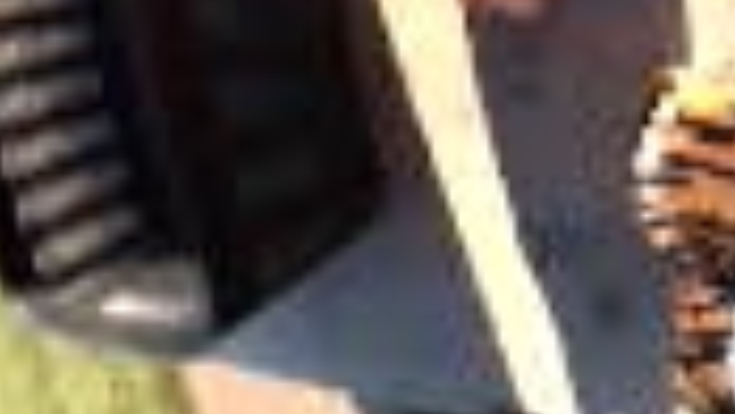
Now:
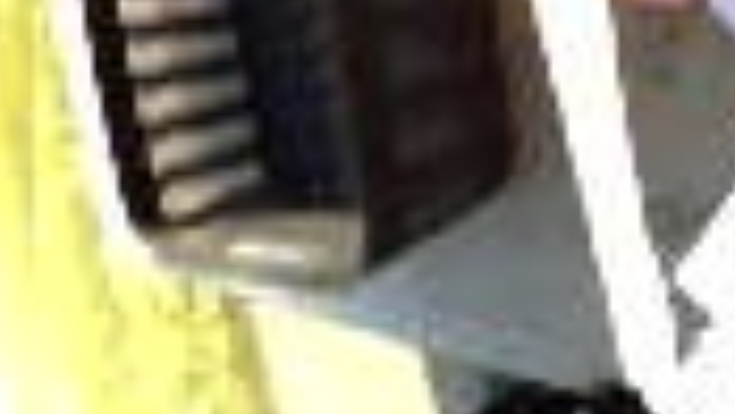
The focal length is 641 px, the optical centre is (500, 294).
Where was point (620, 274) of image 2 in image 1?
[505, 301]
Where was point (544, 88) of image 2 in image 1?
[402, 107]
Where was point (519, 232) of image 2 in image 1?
[390, 267]
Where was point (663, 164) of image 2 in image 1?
[531, 171]
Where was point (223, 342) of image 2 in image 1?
[145, 376]
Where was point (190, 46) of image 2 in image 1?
[50, 90]
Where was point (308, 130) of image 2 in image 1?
[178, 169]
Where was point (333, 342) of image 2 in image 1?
[257, 368]
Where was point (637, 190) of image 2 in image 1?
[508, 206]
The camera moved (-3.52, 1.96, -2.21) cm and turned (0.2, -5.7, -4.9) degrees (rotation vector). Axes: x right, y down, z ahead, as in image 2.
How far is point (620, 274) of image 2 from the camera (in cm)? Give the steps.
Same point in image 1: (505, 301)
Lens distortion: small
Without the rotation = (505, 301) rotated by (-0.2, 5.7, 4.9) degrees = (568, 306)
Parallax in x = 568 − 620 = -52 px
Pixels from centre = 568 − 500 = 68 px
Depth = (focal length × move right − pixels from centre × move ahead) / parallax = (641 × (-3.52) − 68 × (-2.21)) / (-52) = (-2256.32 − (-150.28)) / (-52) = -2106.04 / (-52) = 40.5 cm
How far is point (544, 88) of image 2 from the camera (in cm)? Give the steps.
Same point in image 1: (402, 107)
Lens distortion: small
Without the rotation = (402, 107) rotated by (-0.2, 5.7, 4.9) degrees = (482, 106)
Parallax in x = 482 − 544 = -62 px
Pixels from centre = 482 − 500 = -18 px
Depth = (focal length × move right − pixels from centre × move ahead) / parallax = (641 × (-3.52) − (-18) × (-2.21)) / (-62) = (-2256.32 − 39.78) / (-62) = -2296.1 / (-62) = 37.0 cm
